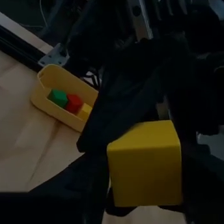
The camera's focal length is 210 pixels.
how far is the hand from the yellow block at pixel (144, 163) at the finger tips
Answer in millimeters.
It's 25 millimeters.
